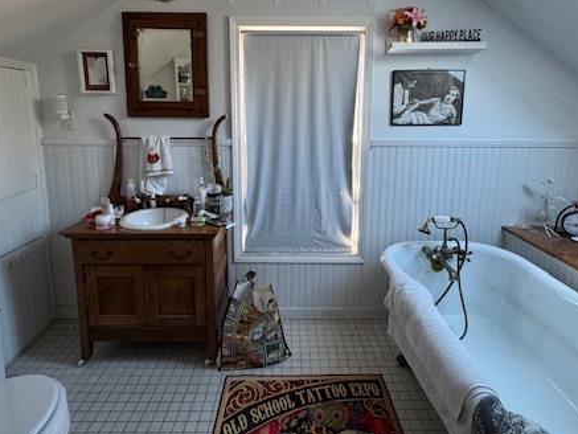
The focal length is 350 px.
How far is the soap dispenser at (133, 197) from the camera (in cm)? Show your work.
Opposite edges: (132, 177), (132, 211)
Actual size ≈ 22.9 cm
Apparent size = 211 − 177 = 34 px
Depth = focal length × actual size ÷ apparent size = 350 × 22.9 ÷ 34 = 235.7 cm
